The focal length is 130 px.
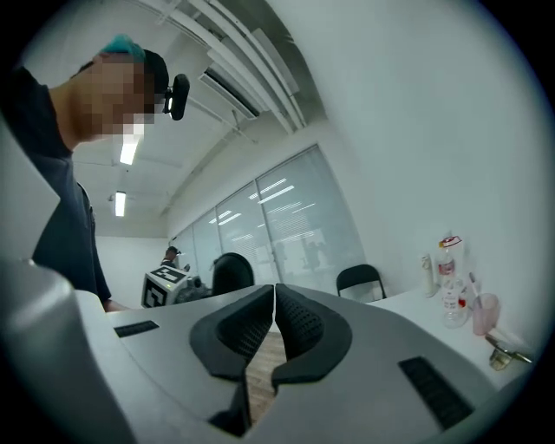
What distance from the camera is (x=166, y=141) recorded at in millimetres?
1782

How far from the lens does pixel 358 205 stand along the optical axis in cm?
130.3

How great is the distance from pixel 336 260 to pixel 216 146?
3058 millimetres

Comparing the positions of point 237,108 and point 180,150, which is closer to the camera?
point 237,108

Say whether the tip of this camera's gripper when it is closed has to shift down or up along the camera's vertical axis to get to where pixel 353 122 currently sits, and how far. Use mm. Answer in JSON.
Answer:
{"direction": "up", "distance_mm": 814}

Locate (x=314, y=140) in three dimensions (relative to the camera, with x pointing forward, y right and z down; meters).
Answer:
(1.615, 0.541, -1.094)

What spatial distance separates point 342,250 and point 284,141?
68.73 inches

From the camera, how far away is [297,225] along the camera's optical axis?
169.4 cm

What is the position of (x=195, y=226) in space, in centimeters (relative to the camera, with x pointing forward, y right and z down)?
(294.9, -197.0, 17.1)

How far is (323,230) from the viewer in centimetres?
151.2

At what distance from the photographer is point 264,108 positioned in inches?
54.93

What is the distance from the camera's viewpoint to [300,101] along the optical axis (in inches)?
68.08

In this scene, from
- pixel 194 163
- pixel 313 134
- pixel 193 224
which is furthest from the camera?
pixel 193 224

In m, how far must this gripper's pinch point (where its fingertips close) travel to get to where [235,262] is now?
0.11

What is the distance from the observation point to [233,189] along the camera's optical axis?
232.1 centimetres

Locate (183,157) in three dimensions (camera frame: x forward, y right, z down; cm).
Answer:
(227.5, -193.3, -131.7)

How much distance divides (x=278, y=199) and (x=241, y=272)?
1707 mm

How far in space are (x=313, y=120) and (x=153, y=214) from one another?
5.17 m

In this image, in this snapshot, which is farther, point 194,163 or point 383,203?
point 194,163

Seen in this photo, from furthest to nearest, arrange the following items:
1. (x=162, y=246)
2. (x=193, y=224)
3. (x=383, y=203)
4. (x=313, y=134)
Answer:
(x=162, y=246)
(x=193, y=224)
(x=313, y=134)
(x=383, y=203)

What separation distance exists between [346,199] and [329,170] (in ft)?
1.44

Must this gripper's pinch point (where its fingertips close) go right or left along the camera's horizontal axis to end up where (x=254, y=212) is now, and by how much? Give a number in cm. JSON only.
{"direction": "left", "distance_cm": 32.4}

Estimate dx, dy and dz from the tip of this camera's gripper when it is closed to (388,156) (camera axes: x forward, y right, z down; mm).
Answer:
(453, 641, -410)

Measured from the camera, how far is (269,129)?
6.600ft

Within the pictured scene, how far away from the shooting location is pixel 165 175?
8.133 ft

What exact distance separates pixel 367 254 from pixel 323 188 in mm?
923

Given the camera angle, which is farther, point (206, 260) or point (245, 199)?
point (206, 260)
